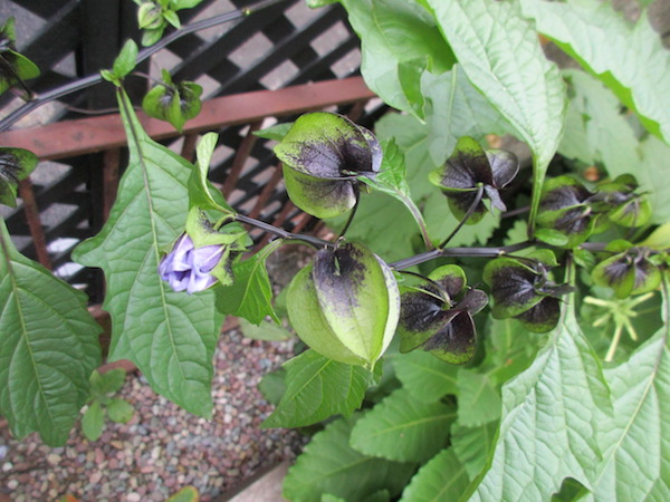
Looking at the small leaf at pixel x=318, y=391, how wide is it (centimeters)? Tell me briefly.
Around 2.3cm across.
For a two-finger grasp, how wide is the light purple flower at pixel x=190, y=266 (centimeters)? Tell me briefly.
Looks like 1.7cm.
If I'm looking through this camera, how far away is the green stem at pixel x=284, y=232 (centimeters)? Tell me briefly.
The camera is 23.1cm from the green stem at pixel x=284, y=232.
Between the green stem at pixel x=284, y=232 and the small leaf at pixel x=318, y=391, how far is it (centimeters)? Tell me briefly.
The distance is about 6.7cm.
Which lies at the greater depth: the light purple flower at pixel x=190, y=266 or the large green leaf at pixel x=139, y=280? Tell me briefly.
The more distant is the large green leaf.
